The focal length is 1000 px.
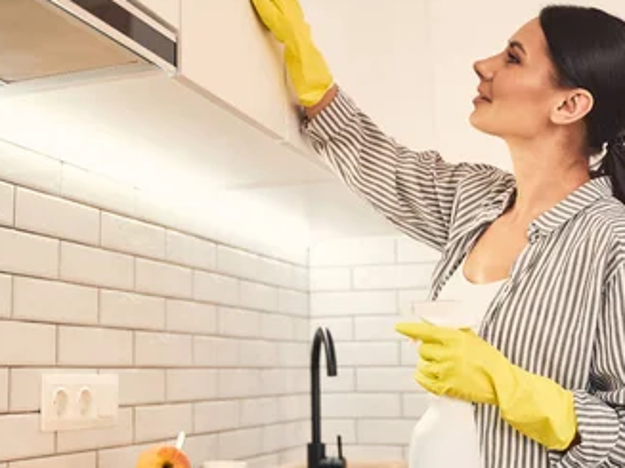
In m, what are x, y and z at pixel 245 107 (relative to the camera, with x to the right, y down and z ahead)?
(-0.11, -0.20, 1.60)

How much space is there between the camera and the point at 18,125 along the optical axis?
162cm

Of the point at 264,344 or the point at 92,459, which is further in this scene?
the point at 264,344

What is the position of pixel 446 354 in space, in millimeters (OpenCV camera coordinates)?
(193, 174, 1482)

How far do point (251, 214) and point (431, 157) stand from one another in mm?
704

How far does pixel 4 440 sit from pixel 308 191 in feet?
3.15

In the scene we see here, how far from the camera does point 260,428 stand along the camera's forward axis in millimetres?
2680

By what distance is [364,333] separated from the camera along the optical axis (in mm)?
3078

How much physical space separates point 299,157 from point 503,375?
634mm

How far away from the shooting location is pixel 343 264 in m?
3.14

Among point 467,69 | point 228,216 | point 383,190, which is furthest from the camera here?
point 467,69

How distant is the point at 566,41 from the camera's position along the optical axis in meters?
1.80

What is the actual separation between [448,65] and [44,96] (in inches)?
77.8

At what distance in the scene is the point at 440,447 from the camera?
4.87 feet

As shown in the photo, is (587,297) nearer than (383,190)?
Yes

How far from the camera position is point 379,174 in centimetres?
201

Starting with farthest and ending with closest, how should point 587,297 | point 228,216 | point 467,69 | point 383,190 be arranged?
point 467,69
point 228,216
point 383,190
point 587,297

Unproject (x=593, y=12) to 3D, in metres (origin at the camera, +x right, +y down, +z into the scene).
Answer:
(0.50, -0.40, 1.82)

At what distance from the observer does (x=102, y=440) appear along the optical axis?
186 centimetres

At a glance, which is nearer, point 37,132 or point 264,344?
point 37,132

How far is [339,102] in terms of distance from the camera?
1.91 m

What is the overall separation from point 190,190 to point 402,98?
0.67 metres

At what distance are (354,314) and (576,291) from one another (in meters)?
1.51
